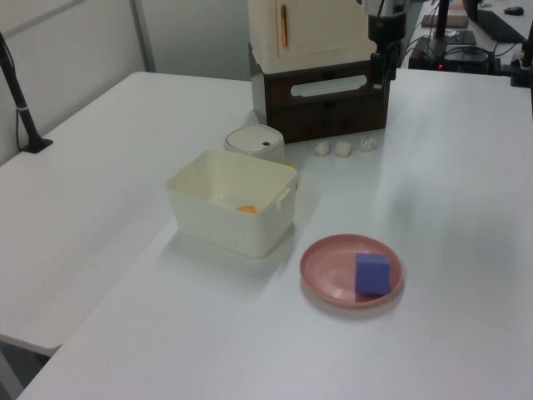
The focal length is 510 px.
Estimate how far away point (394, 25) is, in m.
1.002
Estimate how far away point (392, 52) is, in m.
1.048
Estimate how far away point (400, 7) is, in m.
0.978
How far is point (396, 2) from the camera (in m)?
0.969
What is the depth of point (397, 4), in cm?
97.3
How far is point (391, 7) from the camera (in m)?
0.975
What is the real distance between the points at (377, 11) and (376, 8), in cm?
0.5
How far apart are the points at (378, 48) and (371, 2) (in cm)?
9.4
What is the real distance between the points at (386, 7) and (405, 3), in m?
0.039
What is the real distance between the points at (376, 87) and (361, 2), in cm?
17.4
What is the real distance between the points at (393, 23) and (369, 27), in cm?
5.3
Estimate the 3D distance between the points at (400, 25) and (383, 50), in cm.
5.6
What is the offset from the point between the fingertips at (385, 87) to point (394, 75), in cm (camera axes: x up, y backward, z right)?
3.3, -2.0, 2.5
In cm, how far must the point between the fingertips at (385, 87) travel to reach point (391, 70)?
4.9
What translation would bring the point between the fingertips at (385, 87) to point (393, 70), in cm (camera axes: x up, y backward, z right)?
4.2, -1.4, 2.2
